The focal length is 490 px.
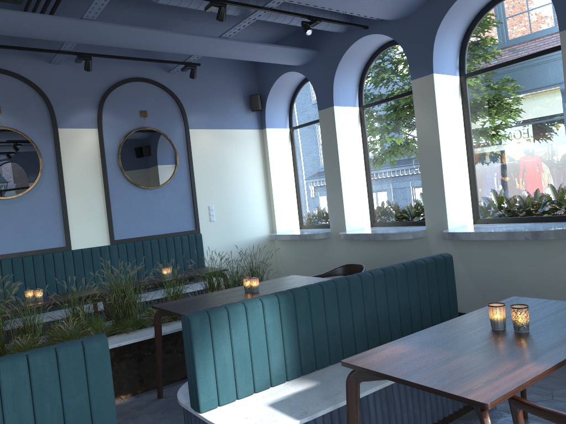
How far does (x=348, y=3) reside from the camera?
489 centimetres

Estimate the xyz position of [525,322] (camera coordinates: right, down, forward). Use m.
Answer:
(1.11, 0.51, 2.25)

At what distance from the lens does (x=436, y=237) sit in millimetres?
5405

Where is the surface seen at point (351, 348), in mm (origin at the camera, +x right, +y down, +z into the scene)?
(433, 860, 3082)

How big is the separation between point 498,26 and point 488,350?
4203mm

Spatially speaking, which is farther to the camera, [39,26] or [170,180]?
[170,180]

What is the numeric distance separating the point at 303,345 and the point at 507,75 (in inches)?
151

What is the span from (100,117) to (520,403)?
6.01 meters

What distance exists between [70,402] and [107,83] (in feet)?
17.3

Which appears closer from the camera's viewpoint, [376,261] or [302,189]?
[376,261]

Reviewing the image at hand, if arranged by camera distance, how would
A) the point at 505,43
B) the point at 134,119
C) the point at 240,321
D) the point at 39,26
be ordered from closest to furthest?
the point at 240,321 < the point at 39,26 < the point at 505,43 < the point at 134,119

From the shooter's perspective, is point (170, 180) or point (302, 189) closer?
point (170, 180)

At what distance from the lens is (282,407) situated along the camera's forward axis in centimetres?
245

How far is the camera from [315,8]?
5776 mm

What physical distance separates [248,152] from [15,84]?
3305mm

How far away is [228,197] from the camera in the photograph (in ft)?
24.6

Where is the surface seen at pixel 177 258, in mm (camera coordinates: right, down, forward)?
(-1485, 655, 6877)

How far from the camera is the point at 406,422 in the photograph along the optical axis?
2743 millimetres

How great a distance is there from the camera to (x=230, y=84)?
761cm

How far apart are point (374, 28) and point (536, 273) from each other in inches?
130

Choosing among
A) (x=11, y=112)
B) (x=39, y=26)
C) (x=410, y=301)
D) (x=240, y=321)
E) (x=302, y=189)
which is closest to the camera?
(x=240, y=321)

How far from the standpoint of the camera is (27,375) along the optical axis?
2.02 meters

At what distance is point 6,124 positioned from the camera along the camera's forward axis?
578 centimetres
